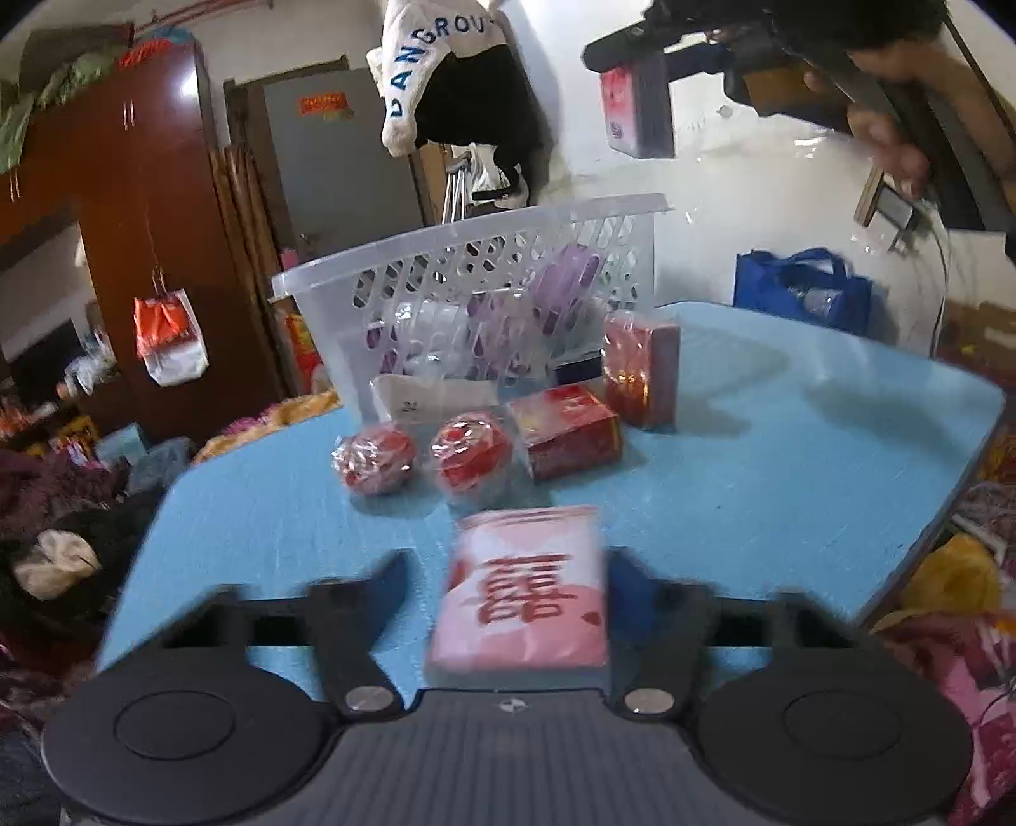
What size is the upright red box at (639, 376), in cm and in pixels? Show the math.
Actual span ≈ 6.2 cm
Edges: (637, 427), (643, 314)
Span in pixels = √((643 − 637)² + (427 − 314)²) = 113 px
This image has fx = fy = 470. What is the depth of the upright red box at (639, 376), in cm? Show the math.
Depth = focal length × actual span ÷ span in pixels = 470 × 6.2 ÷ 113 = 25.8 cm
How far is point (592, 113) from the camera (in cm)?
98.8
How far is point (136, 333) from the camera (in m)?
1.75
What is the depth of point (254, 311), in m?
2.10
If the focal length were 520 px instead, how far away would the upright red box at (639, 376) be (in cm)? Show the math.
Depth = focal length × actual span ÷ span in pixels = 520 × 6.2 ÷ 113 = 28.5 cm
